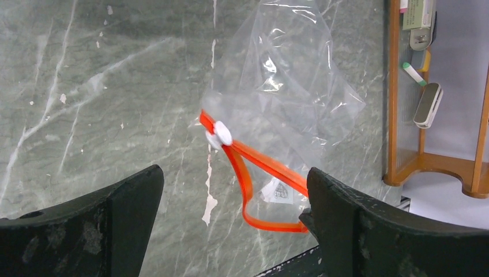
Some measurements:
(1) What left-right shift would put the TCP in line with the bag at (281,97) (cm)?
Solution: right: 5.5 cm
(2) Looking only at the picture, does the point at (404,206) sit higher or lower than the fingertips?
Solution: lower
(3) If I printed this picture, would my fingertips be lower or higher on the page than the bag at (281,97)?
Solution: lower
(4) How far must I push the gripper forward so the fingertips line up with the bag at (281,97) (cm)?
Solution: 18.1 cm
